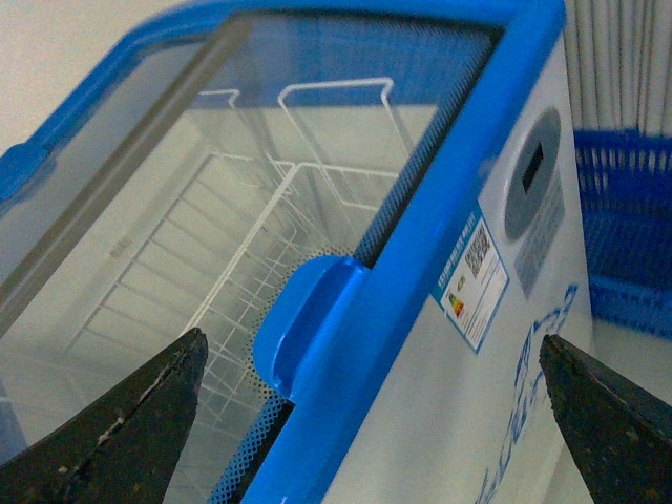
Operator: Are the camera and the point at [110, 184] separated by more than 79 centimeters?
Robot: No
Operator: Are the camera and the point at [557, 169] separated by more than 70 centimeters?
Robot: No
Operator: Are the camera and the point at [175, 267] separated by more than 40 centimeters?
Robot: Yes
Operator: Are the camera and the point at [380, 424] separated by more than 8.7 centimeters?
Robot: Yes
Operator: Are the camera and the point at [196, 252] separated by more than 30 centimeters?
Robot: Yes
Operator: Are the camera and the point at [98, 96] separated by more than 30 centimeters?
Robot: Yes
